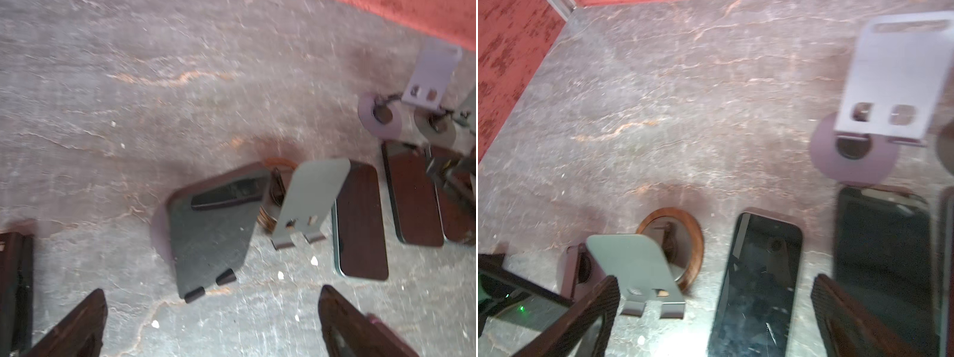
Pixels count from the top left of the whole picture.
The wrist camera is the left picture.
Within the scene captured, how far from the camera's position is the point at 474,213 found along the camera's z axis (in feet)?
0.562

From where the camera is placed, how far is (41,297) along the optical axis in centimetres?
20.2

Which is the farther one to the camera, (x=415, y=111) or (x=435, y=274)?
(x=415, y=111)

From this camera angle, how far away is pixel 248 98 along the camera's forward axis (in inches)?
13.33

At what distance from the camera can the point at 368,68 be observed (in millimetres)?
439

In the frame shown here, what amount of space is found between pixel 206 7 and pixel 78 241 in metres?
0.369

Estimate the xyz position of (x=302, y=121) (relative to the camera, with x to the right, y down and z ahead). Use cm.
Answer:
(9.3, -8.1, 35.8)

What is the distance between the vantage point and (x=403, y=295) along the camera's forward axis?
1.075ft

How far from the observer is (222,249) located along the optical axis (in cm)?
20.1

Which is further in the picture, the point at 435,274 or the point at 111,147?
the point at 435,274

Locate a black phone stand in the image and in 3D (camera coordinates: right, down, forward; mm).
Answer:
(214, 235), at (-18, 38, 173)

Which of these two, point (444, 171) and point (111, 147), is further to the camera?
point (111, 147)

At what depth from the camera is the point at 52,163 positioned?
233 millimetres

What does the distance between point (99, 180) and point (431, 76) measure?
446 millimetres

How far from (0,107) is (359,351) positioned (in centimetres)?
36.0

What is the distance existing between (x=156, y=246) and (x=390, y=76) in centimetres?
48.4

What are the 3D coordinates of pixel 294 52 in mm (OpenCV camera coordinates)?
(93, -198, 395)

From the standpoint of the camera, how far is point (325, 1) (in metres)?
0.461
